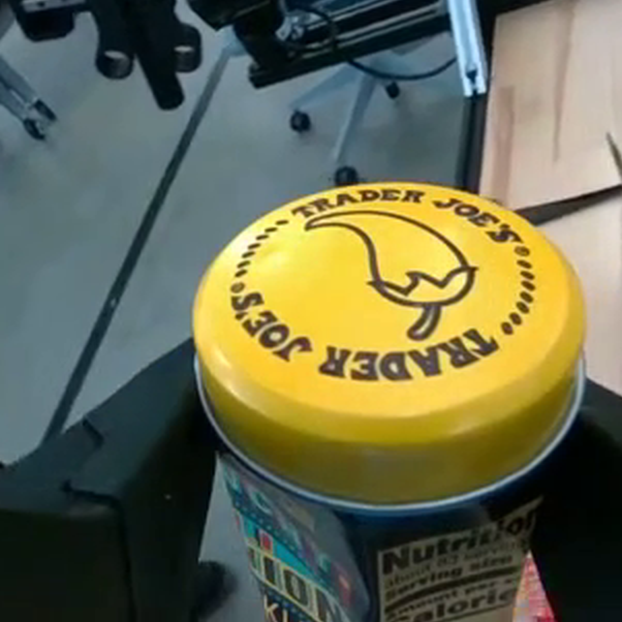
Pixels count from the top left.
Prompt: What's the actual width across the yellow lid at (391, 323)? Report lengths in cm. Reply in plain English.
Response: For the yellow lid at (391, 323), the width is 4 cm.

